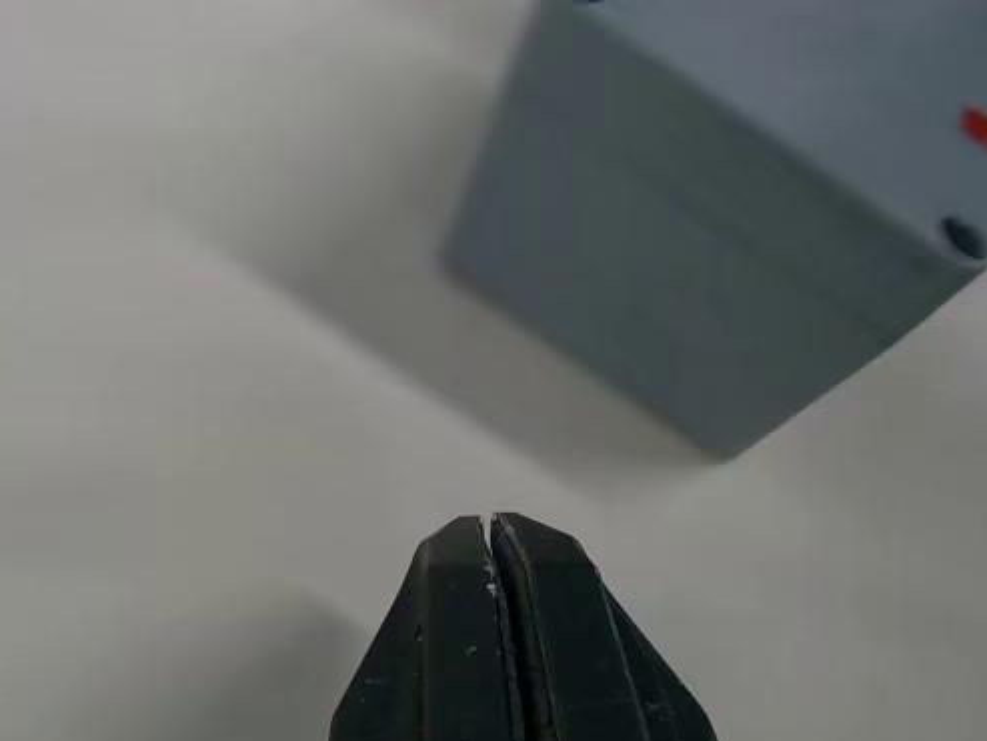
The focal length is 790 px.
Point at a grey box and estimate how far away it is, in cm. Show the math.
Pixel: (725, 195)
Opposite edges: (502, 96), (977, 272)
Apparent size = √((977 - 502)² + (272 - 96)²) = 507 px
Real size ≈ 7.2 cm
Distance from the camera = focal length · real size / apparent size = 790 · 7.2 / 507 = 11.2 cm
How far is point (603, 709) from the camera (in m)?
0.06
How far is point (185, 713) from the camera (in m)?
0.10
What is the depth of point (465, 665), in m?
0.06
